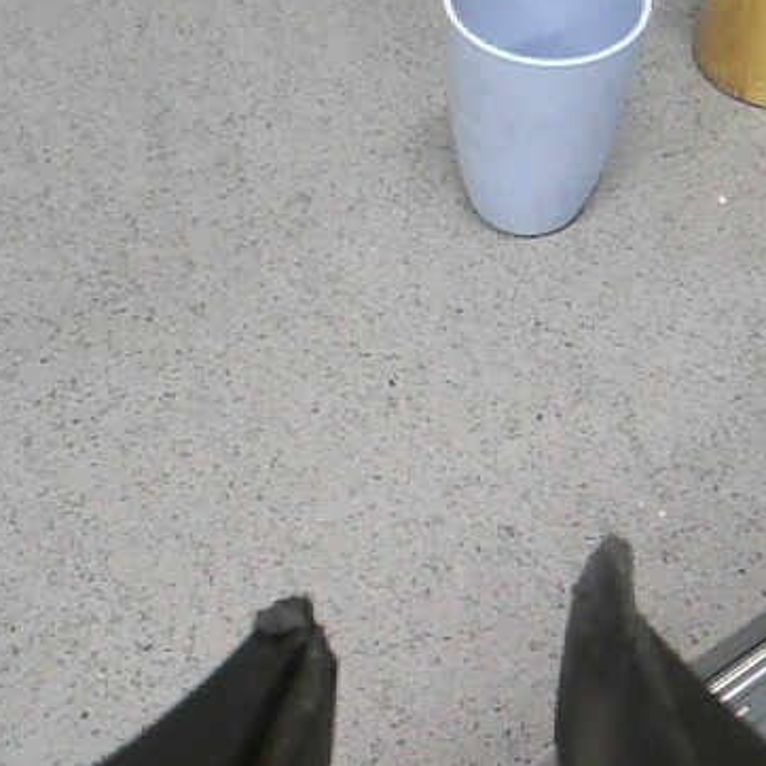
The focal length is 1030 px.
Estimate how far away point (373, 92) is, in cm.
51.8
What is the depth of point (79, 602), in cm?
37.5
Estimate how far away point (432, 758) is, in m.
0.348
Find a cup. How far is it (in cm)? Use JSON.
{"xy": [540, 168], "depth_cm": 42.1}
